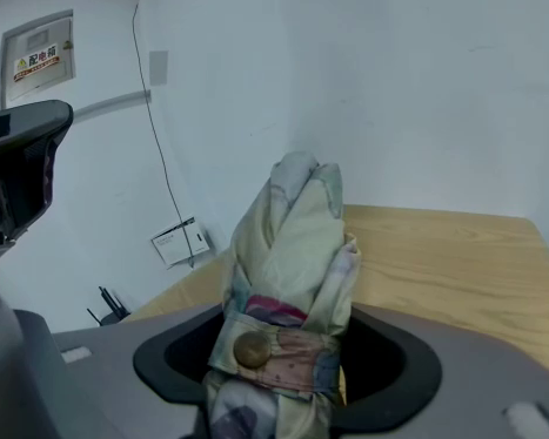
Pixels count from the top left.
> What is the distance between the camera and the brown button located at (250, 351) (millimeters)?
about 62 mm
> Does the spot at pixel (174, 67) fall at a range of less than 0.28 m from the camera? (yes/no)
no
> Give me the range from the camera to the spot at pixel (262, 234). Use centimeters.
about 9.8 cm
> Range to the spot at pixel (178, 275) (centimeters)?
about 109.7 cm
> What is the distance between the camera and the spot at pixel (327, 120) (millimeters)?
about 363 mm
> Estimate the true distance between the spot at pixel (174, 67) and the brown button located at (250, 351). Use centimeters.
about 114.4 cm
